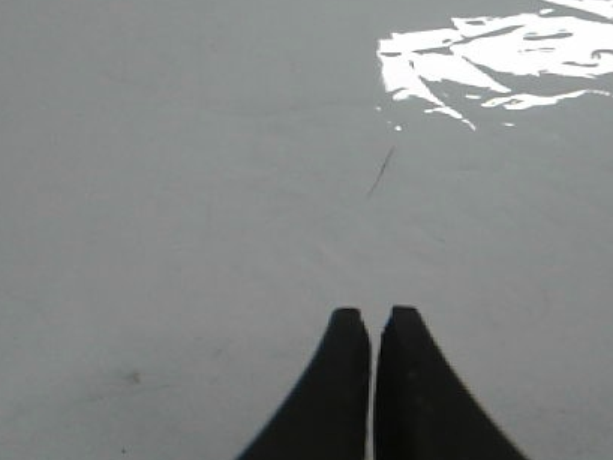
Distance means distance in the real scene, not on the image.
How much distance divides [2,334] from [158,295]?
0.137ft

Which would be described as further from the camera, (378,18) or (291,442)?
(378,18)

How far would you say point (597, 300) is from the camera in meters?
0.194

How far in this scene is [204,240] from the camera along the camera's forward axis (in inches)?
8.38

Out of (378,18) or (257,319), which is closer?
(257,319)

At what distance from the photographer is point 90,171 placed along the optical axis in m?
0.224

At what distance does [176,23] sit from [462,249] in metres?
0.115

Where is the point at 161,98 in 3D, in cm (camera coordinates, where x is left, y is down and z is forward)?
(4.4, -4.0, 22.8)

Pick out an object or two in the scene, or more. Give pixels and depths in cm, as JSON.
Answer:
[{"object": "short thin dark stroke", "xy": [381, 174], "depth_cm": 21.3}]

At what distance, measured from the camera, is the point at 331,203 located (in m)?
0.212

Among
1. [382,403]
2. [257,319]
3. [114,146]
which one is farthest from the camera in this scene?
[114,146]

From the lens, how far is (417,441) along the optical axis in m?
0.079

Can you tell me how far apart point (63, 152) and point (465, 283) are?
124 mm

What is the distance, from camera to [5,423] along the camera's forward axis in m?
0.205

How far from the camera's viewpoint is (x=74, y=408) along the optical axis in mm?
203

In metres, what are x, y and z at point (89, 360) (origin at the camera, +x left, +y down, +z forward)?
(0.057, 0.034, 0.207)

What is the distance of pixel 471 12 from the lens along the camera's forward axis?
0.224m

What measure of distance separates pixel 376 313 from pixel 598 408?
6.0 centimetres
